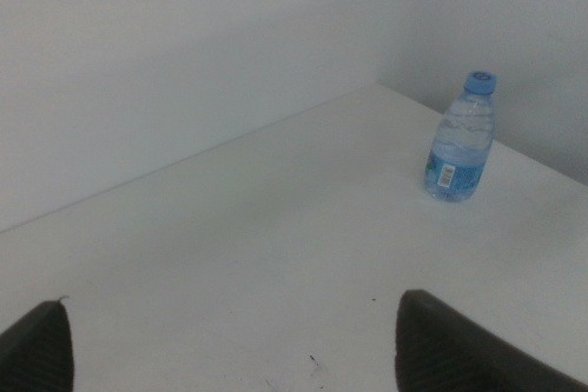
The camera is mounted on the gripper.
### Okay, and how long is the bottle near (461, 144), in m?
About 0.164m.

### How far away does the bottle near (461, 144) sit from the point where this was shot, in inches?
24.4in, roughly.

